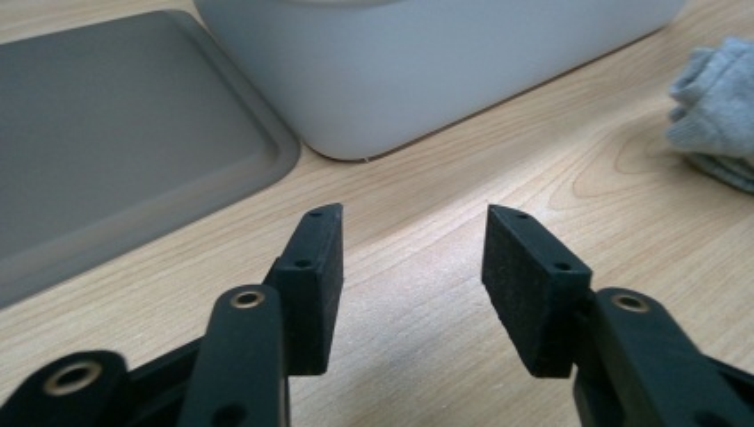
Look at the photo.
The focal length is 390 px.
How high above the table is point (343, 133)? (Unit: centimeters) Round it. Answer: 2 centimetres.
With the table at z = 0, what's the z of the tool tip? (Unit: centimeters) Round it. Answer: 4 centimetres.
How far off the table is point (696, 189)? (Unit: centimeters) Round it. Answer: 0 centimetres.
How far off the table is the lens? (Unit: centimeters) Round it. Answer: 13 centimetres.
